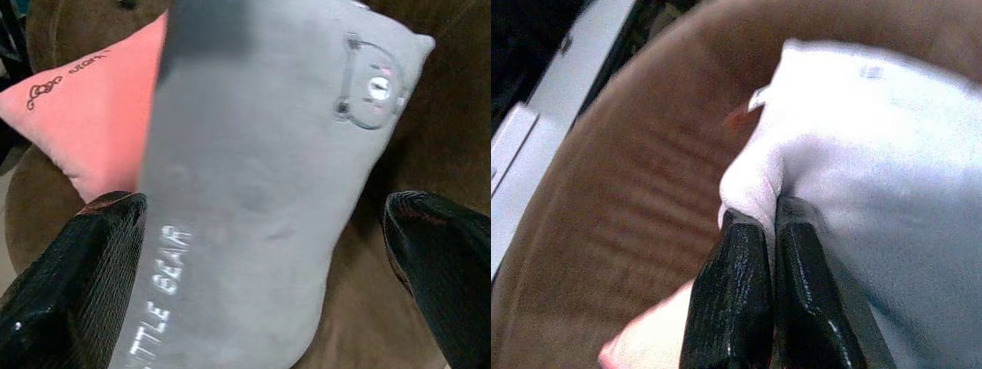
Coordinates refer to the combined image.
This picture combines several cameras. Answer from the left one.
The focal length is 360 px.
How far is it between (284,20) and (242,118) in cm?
8.0

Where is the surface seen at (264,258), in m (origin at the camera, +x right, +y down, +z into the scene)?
(0.014, 0.056, 0.274)

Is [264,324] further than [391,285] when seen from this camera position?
No

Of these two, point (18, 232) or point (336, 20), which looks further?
point (18, 232)

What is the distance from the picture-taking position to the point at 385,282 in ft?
1.635

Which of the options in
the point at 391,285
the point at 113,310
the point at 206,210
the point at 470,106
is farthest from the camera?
the point at 391,285

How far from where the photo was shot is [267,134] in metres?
0.274

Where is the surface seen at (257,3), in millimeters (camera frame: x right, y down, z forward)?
(8, -134, 265)

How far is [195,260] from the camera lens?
0.878 feet

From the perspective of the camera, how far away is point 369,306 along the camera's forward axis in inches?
18.44

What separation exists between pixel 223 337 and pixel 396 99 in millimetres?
242

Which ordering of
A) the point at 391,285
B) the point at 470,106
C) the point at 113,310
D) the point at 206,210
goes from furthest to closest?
the point at 391,285, the point at 470,106, the point at 206,210, the point at 113,310

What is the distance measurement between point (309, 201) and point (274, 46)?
0.390ft

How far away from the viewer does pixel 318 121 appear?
0.914 feet

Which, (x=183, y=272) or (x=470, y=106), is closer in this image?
(x=183, y=272)

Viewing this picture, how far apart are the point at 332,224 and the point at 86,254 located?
25.5 cm

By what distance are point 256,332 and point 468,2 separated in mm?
477

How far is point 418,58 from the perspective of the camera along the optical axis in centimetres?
33.0

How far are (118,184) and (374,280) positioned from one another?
36.5 cm

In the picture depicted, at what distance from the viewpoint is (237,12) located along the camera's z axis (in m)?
0.265

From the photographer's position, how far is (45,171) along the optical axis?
0.531m

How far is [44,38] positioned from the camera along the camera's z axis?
2.020 feet

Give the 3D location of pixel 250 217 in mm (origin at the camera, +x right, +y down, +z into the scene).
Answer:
(4, 24, 265)
